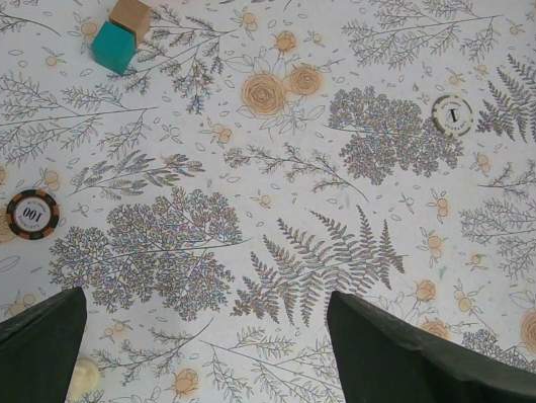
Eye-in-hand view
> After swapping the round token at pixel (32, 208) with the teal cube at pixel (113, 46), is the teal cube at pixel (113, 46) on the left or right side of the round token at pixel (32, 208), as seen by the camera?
Left.
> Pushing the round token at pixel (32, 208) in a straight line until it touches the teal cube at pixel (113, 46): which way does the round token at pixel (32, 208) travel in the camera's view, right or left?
Right.
